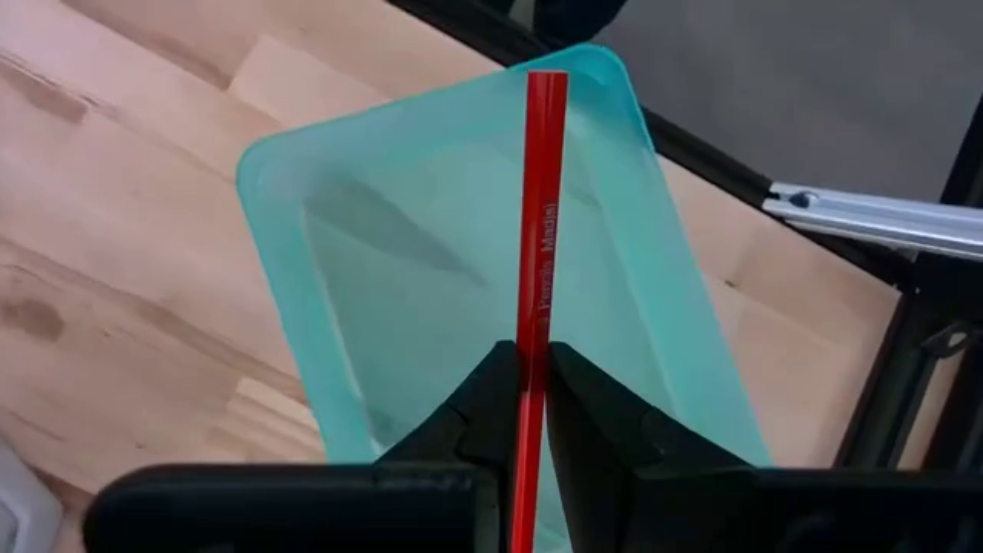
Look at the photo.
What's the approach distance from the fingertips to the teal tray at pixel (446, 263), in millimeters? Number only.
178
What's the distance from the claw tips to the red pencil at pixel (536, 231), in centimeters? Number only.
3
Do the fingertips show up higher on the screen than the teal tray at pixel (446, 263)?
no
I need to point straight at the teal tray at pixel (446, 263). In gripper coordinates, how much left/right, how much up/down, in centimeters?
4 to the left; 3 down
